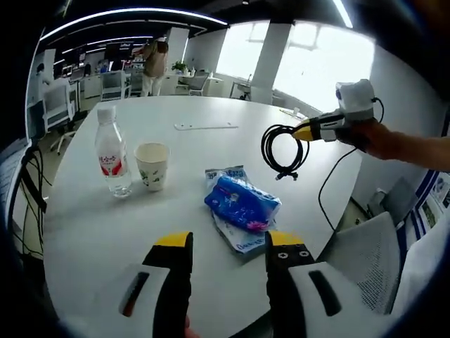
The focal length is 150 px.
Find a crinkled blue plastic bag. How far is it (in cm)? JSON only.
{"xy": [244, 205], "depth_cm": 27.9}
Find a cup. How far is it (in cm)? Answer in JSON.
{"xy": [152, 155], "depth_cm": 27.8}
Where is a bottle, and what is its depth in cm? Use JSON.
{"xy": [110, 142], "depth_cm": 17.1}
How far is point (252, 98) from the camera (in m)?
1.533
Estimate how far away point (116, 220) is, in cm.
19.6
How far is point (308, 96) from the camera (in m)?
2.257
